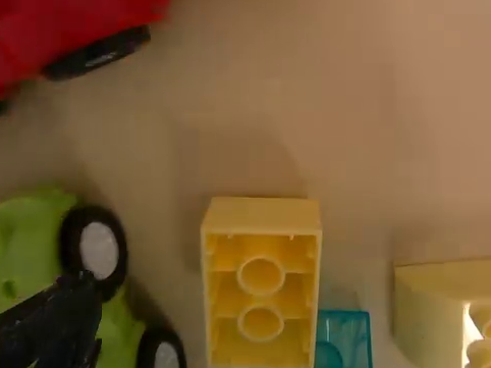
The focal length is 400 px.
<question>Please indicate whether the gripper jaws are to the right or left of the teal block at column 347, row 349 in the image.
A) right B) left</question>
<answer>B) left</answer>
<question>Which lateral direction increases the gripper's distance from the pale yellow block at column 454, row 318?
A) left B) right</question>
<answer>A) left</answer>
